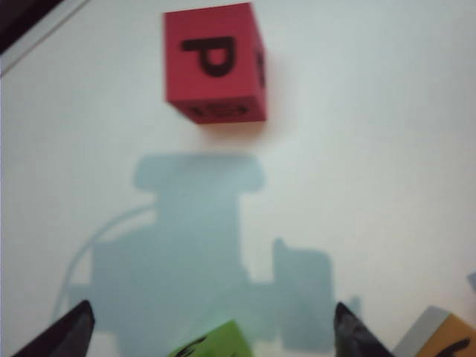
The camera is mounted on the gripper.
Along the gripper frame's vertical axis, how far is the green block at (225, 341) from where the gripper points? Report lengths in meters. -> down: 0.082 m
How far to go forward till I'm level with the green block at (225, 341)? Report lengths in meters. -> approx. 0.050 m
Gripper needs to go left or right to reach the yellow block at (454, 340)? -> right
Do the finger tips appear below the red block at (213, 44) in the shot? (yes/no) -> yes
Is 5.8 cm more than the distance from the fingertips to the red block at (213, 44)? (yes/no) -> no
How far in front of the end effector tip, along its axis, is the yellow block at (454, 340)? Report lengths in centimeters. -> approx. 4.5 cm
